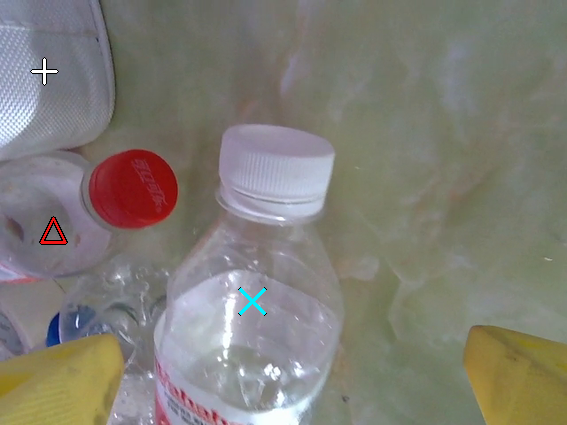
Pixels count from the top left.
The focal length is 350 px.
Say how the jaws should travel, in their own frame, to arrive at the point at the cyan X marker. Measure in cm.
left: 1.1, then up: 0.6, then forward: 1.1

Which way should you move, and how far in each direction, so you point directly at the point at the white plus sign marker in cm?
left: 10.0, then up: 6.6

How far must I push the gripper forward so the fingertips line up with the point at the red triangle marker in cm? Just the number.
7.1

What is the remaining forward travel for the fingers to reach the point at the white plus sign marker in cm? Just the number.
8.1

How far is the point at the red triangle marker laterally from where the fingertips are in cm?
left: 11.0

